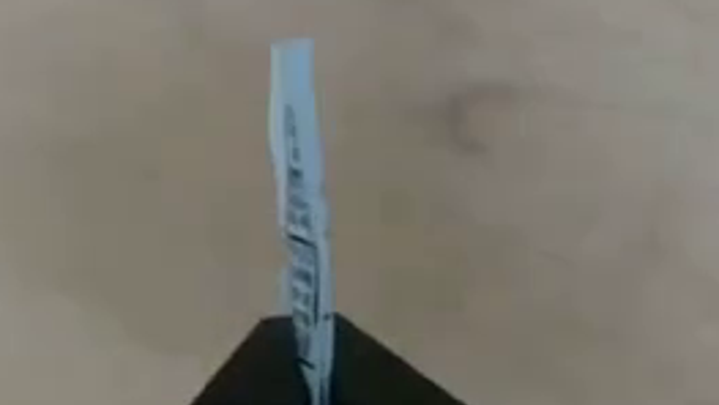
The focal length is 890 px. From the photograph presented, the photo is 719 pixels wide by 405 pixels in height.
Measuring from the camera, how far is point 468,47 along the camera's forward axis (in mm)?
125

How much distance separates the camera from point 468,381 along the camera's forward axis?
0.134 m

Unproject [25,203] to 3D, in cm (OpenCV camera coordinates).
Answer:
(-5.0, 0.0, 12.6)

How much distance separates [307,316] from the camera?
0.346ft

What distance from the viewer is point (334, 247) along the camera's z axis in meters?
0.129

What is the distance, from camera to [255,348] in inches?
3.65

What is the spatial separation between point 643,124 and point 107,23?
0.075m

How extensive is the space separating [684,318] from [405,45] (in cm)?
5.5

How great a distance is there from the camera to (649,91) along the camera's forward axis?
5.00 inches

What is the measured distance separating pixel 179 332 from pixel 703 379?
0.247 feet

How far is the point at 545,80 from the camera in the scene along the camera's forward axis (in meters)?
0.126

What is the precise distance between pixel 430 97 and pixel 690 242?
0.041m

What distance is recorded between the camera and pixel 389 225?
129 millimetres

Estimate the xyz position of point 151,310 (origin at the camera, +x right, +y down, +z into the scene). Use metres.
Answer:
(-0.031, 0.016, 0.130)

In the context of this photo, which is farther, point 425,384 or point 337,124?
point 337,124

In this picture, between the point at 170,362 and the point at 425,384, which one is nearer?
the point at 425,384

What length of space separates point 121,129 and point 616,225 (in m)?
0.071

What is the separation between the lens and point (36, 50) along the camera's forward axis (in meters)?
0.122

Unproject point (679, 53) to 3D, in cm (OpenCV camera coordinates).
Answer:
(4.2, -2.0, 12.6)

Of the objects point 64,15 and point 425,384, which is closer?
point 425,384

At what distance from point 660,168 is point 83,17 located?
0.082m
